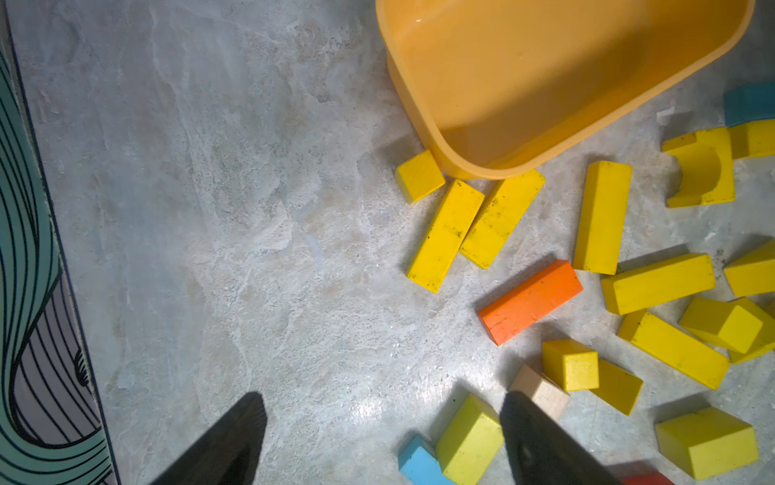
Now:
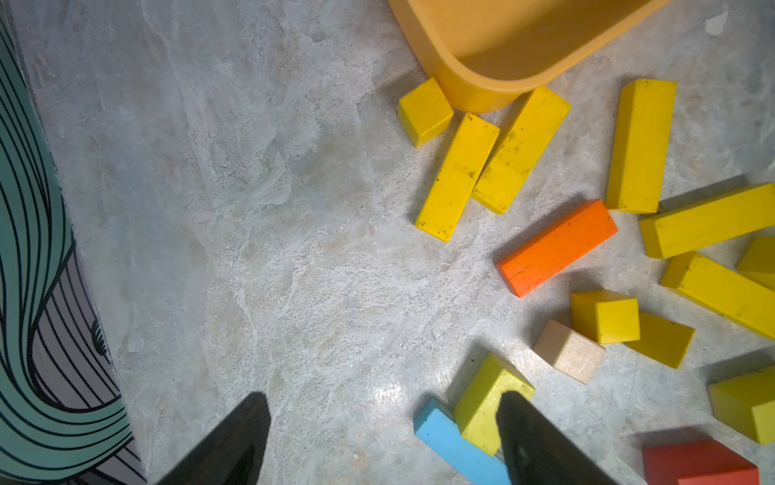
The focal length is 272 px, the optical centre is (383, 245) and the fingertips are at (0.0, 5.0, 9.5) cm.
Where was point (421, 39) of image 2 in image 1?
[416, 116]
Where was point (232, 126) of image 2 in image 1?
[237, 174]
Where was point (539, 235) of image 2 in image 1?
[516, 290]
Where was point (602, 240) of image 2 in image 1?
[569, 297]
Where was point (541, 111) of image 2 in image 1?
[520, 182]
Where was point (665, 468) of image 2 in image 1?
out of view
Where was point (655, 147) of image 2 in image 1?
[614, 219]
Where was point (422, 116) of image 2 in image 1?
[417, 182]
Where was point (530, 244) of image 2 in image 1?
[508, 297]
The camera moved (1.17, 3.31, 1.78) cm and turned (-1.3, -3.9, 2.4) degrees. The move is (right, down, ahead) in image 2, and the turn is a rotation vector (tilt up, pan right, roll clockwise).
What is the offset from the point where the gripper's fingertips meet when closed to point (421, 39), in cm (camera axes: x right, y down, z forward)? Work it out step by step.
Same point in image 1: (416, 116)
Lens distortion: small
Without the rotation = (416, 116) rotated by (1.3, 3.9, -2.4) degrees = (430, 105)
Disparity in y = 105 − 39 = 66 px
Pixels from centre = 105 − 245 = -140 px
Depth = (focal length × move down − pixels from centre × move ahead) / disparity = (272 × 3.31 − (-140) × 1.78) / 66 = (900.32 − (-249.2)) / 66 = 1149.52 / 66 = 17.4 cm
Right of the camera ≈ 2.5 cm
Down from the camera ≈ -12.4 cm
Offset = (right, down, depth) − fingertips = (2.5, -12.4, 17.4) − (0.0, 5.0, 9.5) = (2.5, -17.4, 7.9) cm
Between the fingers? no
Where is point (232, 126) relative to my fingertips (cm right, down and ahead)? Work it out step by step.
Same point in image 1: (237, 174)
Lens distortion: small, but non-square pixels can throw off triangulation
Depth by eye ≈ 22.3 cm
Right of the camera ≈ -12.3 cm
Down from the camera ≈ -9.2 cm
Offset = (right, down, depth) − fingertips = (-12.3, -9.2, 22.3) − (0.0, 5.0, 9.5) = (-12.3, -14.2, 12.8) cm
Between the fingers? no
